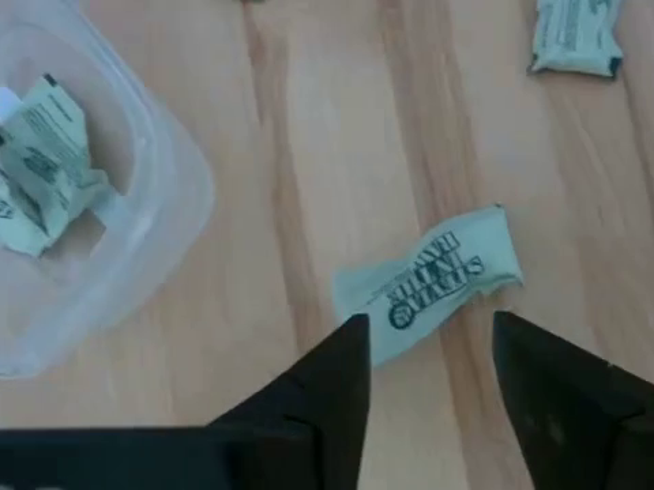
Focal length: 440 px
How far must the arm move sideways so the gripper is aligned with the light green Stevia packet at x=577, y=46? Tell me briefly.
Answer:
0.049 meters right.
How far should I advance the hand so its fingertips are level with the light green Stevia packet at x=577, y=46? Tell me briefly.
Answer:
0.053 meters from the fingertips.
